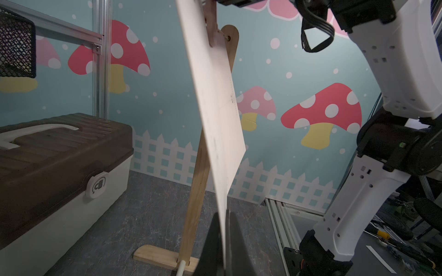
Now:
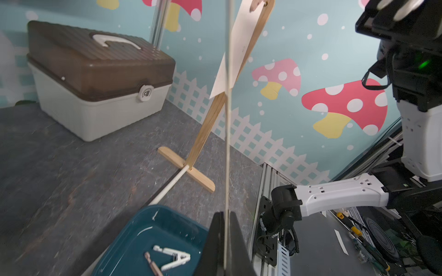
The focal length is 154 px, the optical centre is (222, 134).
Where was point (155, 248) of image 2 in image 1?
out of view
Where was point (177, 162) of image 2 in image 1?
[167, 262]
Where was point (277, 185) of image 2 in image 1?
[290, 222]
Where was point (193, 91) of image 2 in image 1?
[162, 149]
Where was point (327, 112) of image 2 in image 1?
[309, 125]
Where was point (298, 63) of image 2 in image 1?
[266, 88]
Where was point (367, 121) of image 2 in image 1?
[347, 121]
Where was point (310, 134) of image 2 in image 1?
[301, 152]
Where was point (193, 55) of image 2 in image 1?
[152, 111]
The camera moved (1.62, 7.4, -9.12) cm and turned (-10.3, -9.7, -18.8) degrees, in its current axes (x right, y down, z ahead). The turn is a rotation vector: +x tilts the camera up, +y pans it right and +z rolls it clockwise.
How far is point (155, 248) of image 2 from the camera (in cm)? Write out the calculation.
Same point in image 1: out of view, so can't triangulate
Depth by eye ≈ 31.5 cm
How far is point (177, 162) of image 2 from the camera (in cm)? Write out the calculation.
Same point in image 1: (167, 262)
Lens distortion: small, but non-square pixels can throw off triangulation
Depth by eye ≈ 50.1 cm
